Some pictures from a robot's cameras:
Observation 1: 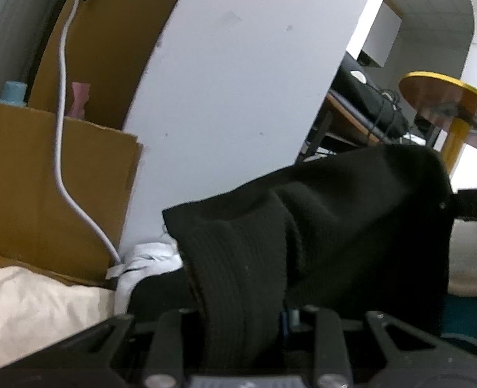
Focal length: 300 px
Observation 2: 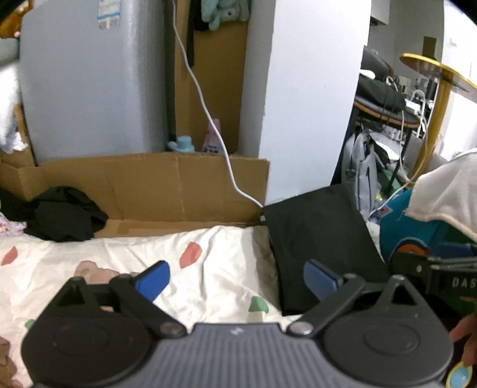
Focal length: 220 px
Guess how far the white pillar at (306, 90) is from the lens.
43.2cm

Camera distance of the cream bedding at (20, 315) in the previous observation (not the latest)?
22.7cm

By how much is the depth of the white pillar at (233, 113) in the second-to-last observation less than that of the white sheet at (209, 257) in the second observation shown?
17.4cm

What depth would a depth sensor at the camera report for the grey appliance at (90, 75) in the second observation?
39.9cm

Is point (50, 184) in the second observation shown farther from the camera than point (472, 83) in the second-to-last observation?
nope

